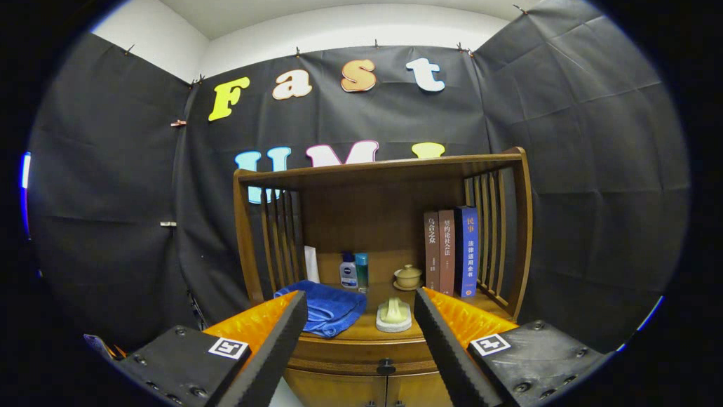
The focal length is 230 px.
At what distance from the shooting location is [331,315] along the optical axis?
40.8 centimetres

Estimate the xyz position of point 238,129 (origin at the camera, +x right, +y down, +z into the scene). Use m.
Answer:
(-0.682, -0.467, 1.084)

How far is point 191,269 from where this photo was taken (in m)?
1.01

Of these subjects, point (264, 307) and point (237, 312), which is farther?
point (237, 312)

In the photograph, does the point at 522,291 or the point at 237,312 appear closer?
the point at 522,291

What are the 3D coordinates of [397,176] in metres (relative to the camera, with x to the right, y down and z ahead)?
(0.080, -0.069, 0.506)

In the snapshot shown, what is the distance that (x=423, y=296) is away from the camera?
0.13m

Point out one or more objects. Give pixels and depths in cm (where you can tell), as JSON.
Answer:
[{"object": "countertop", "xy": [365, 332], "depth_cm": 40.3}, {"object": "small lidded pot", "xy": [408, 277], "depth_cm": 60.0}, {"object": "wooden cabinet", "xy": [369, 384]}, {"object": "blue towel", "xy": [325, 308], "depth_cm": 43.1}]

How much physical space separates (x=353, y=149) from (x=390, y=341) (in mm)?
915

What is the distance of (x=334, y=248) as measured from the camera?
718 mm

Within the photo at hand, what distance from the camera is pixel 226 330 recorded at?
8.1cm

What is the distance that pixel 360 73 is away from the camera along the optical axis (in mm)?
1085

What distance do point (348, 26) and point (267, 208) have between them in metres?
1.61

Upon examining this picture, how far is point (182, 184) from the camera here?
1.03m

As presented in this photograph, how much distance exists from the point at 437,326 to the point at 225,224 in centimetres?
120.2

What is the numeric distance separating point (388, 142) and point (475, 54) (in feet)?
3.13

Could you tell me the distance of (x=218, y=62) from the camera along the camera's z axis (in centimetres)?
120.0
